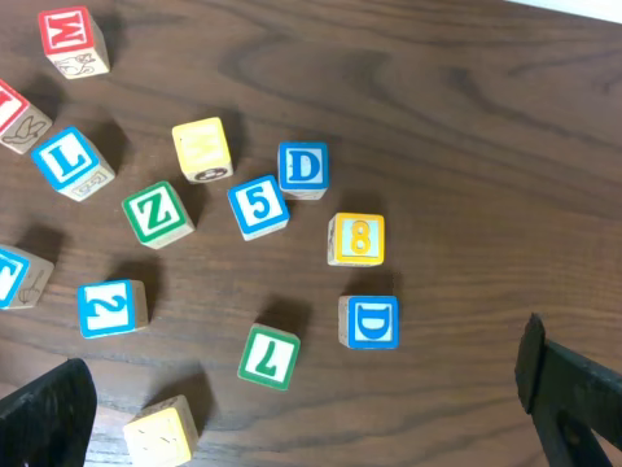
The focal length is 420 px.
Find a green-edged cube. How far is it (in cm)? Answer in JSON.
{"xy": [272, 345], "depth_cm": 24.5}
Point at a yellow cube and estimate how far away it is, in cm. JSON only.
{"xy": [204, 156], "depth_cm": 25.8}
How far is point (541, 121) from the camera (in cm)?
31.9
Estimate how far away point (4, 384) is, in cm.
25.6
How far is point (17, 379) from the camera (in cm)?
25.7
